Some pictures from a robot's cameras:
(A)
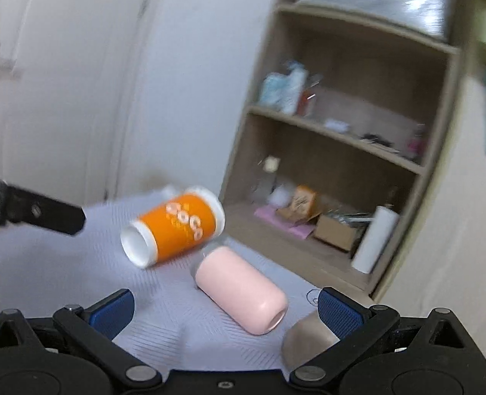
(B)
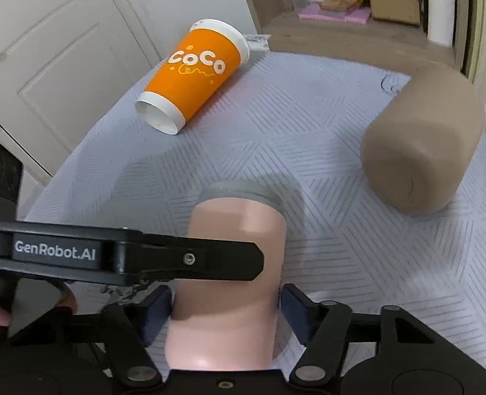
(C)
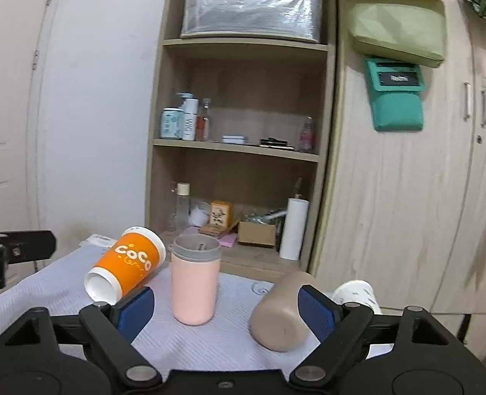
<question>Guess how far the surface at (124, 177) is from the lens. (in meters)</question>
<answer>1.172</answer>
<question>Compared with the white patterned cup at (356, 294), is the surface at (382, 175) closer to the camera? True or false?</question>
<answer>false</answer>
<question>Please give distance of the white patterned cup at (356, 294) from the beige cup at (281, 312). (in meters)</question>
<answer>0.138</answer>
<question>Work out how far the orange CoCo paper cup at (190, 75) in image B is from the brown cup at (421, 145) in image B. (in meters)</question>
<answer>0.225</answer>
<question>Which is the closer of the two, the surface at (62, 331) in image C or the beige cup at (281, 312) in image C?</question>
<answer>surface at (62, 331) in image C</answer>
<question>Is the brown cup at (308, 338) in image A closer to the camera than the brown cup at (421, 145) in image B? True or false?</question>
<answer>false</answer>
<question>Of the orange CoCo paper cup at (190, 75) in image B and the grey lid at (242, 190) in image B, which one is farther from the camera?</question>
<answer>orange CoCo paper cup</answer>
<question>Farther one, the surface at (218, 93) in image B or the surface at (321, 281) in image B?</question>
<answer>surface at (218, 93) in image B</answer>
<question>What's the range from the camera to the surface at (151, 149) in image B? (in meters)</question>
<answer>0.304</answer>
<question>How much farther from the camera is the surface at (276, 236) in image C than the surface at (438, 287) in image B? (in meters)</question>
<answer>0.735</answer>
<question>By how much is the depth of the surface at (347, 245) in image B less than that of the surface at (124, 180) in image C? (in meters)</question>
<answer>0.990</answer>
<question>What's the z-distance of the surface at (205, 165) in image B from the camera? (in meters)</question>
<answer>0.264</answer>
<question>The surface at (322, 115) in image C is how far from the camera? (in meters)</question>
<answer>0.706</answer>
